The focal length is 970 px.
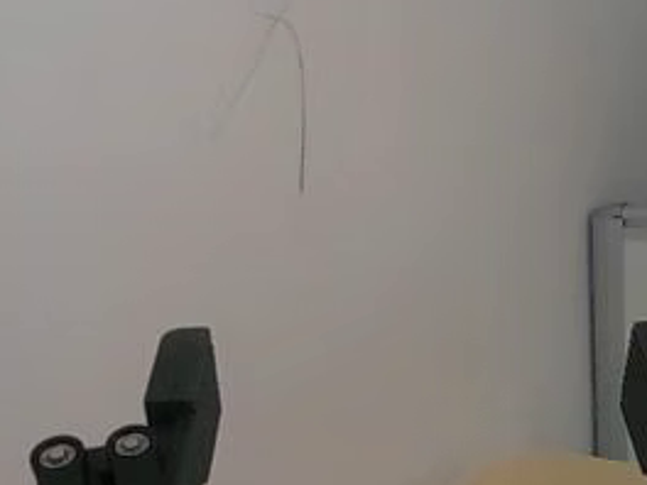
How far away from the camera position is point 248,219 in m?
0.58

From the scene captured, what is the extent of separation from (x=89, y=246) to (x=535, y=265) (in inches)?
18.90

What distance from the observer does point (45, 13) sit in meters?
0.47

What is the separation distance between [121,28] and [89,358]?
167mm

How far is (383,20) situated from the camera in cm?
67.2

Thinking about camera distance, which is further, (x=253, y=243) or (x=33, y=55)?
(x=253, y=243)

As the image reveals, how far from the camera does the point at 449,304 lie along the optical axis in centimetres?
75.4

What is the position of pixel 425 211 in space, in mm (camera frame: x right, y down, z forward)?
(77, -23, 723)

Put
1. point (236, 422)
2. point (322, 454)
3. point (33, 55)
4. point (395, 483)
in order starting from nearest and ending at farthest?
point (33, 55)
point (236, 422)
point (322, 454)
point (395, 483)

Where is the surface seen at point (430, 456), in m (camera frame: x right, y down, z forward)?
(0.083, 0.167, 0.742)

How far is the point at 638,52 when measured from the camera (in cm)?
101.8

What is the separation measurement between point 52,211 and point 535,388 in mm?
534

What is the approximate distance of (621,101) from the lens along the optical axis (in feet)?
3.25

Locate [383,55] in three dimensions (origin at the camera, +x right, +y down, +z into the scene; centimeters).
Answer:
(4.3, -12.9, 67.4)

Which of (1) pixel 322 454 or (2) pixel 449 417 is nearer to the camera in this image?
(1) pixel 322 454

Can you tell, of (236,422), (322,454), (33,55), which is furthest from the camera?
(322,454)

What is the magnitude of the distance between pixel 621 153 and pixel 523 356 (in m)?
0.28

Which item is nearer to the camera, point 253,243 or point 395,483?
point 253,243

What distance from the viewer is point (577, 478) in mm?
697

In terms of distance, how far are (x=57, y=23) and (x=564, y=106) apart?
547mm

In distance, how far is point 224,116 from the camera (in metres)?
0.56

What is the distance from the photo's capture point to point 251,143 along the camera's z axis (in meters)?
0.58

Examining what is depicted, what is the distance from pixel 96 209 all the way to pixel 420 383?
322 millimetres
